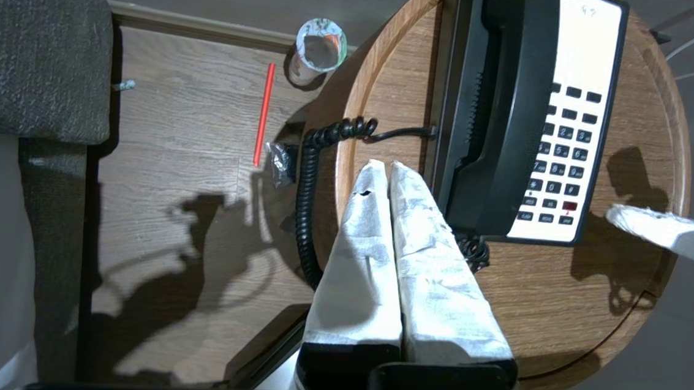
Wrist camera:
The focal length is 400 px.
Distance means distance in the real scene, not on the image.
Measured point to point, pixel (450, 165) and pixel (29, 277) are 48.4 cm apart.
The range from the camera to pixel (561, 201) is 32.8 cm.
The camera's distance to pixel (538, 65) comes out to 25.6 cm.
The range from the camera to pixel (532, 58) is 25.5 cm.
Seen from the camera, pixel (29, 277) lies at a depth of 44.7 cm.
